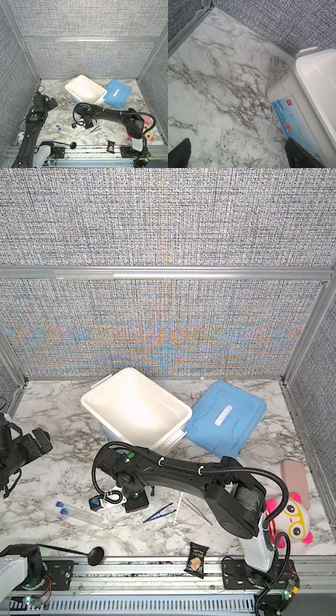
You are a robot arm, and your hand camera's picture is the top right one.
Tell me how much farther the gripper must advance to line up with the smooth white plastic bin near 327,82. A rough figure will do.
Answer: 26 cm
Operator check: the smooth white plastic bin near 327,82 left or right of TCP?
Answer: right
